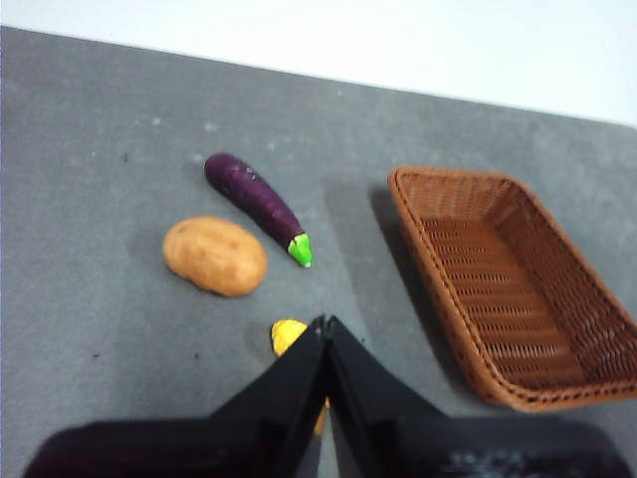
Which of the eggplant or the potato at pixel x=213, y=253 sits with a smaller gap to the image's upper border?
the eggplant
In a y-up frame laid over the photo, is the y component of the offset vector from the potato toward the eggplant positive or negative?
positive
